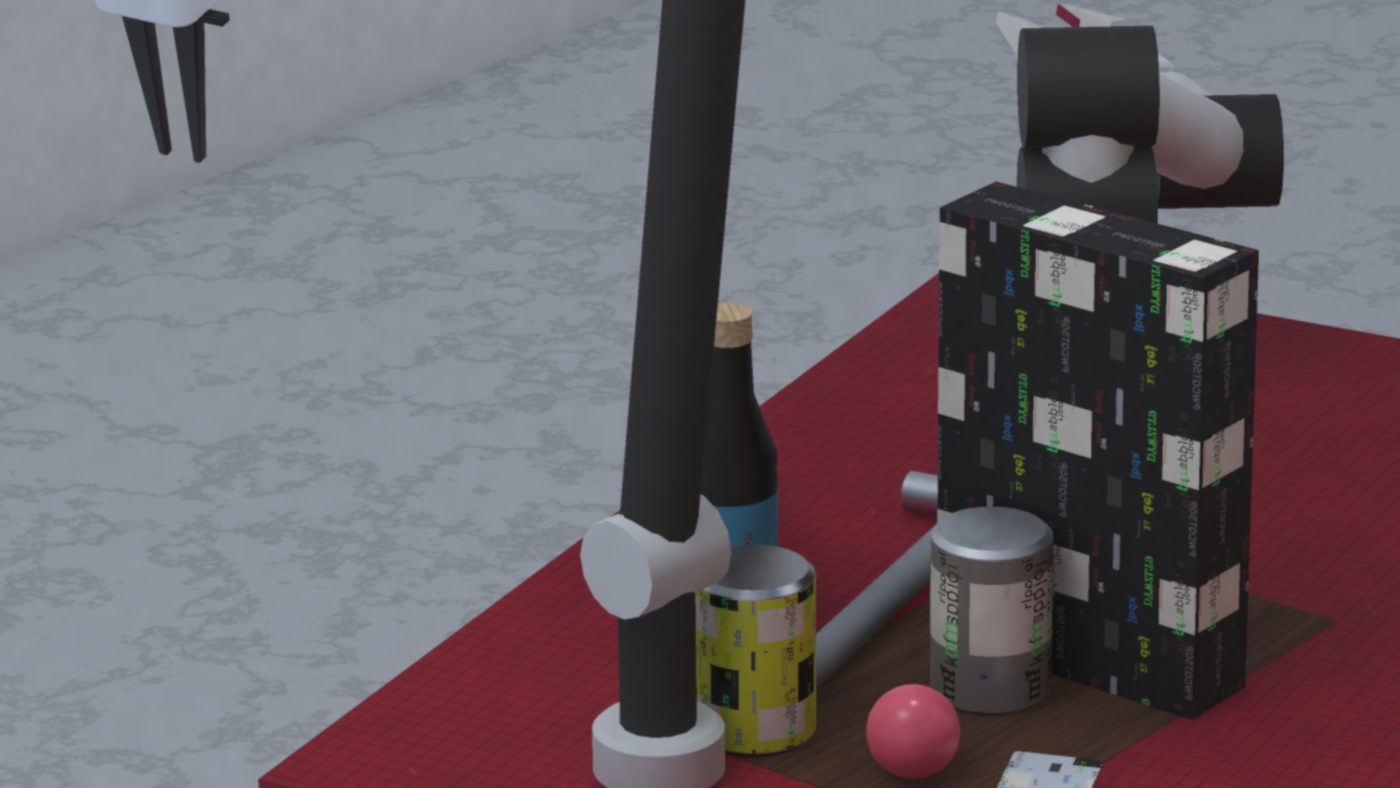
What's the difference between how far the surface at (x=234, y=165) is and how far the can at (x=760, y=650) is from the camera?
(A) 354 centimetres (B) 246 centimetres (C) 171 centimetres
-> (A) 354 centimetres
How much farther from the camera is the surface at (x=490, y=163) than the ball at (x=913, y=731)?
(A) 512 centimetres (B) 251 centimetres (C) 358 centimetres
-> (C) 358 centimetres
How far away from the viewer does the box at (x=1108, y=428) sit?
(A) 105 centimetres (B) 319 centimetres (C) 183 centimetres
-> (B) 319 centimetres
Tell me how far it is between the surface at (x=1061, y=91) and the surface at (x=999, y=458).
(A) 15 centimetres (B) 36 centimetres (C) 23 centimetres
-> (B) 36 centimetres
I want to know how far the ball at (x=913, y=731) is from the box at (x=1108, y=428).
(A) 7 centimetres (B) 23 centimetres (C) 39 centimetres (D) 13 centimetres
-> (B) 23 centimetres
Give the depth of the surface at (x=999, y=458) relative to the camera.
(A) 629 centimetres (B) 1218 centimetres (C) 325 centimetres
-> (C) 325 centimetres
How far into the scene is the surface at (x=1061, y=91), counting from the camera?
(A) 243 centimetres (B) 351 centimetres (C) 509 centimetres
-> (B) 351 centimetres
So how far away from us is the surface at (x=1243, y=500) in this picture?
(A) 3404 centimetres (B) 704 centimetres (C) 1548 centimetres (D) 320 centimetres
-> (D) 320 centimetres
